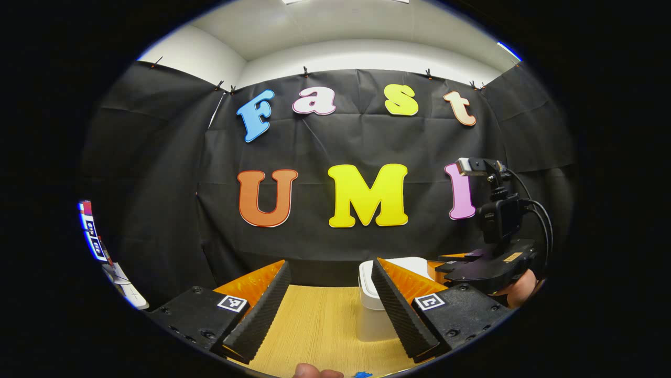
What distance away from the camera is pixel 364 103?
27.64 inches

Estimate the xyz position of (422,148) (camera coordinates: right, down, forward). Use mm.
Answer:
(415, -236, 674)

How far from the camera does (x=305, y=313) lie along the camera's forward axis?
0.432 metres

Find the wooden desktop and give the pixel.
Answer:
(315, 325)

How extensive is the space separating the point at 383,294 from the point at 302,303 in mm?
571

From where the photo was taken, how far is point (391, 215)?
66.5 cm

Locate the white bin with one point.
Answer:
[369, 309]

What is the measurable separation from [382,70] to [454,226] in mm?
1039

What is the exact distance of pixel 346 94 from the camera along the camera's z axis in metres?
0.717

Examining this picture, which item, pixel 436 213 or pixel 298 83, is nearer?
pixel 436 213

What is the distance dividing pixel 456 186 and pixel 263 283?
0.805 meters

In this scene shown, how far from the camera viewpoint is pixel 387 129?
0.682m

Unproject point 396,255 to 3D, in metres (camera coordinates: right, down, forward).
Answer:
(0.276, 0.310, 0.649)

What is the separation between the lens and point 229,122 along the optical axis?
2.339 feet

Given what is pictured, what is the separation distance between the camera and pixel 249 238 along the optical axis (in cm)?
66.1

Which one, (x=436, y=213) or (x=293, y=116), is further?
(x=293, y=116)

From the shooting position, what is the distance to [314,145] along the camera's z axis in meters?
0.702

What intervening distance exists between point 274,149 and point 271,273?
27.47 inches
